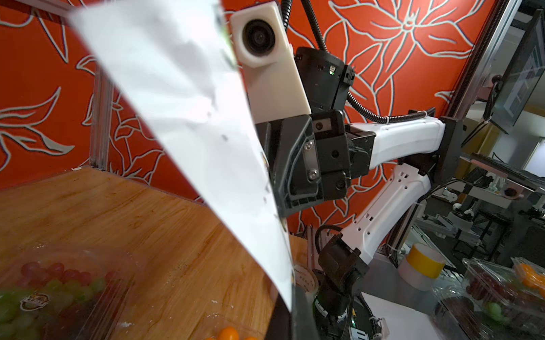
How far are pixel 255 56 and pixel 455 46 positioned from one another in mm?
722

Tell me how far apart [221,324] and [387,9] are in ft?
2.619

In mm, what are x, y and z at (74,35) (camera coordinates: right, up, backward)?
(-507, 324, -621)

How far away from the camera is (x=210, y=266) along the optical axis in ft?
1.659

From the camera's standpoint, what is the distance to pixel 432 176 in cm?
41.8

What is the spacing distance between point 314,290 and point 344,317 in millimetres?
79

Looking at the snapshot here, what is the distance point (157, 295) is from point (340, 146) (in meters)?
0.408

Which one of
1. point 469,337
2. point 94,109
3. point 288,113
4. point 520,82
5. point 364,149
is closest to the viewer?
point 288,113

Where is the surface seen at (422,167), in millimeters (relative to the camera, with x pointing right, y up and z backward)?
(285, 4, -412)

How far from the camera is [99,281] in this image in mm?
343

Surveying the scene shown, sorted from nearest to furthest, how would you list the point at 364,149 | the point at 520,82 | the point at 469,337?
the point at 364,149 < the point at 469,337 < the point at 520,82

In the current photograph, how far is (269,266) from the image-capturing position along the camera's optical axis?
7.3 centimetres

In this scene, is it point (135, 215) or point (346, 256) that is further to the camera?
point (135, 215)

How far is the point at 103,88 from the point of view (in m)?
0.734

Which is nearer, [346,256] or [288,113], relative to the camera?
[288,113]

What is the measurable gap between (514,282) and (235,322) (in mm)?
590

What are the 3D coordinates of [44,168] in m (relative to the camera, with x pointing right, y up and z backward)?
(-0.613, 0.003, -0.660)

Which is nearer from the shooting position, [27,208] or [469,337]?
[469,337]

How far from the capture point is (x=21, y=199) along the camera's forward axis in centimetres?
54.2

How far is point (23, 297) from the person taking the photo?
286 millimetres

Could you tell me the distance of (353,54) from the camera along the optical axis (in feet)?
2.096

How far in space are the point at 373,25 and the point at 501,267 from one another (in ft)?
2.150

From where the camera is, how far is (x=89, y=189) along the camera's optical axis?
641 mm
